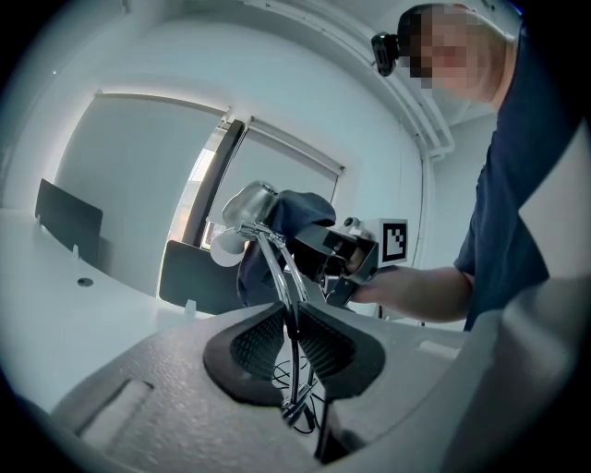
A string stretched from point column 317, row 179 to point column 282, row 151 would measure 28.5 cm.
In this image, the depth of point column 233, row 296 is roughly 47.0 cm.
Of the two, point column 343, row 180 and point column 361, row 171, the farther is point column 343, row 180.
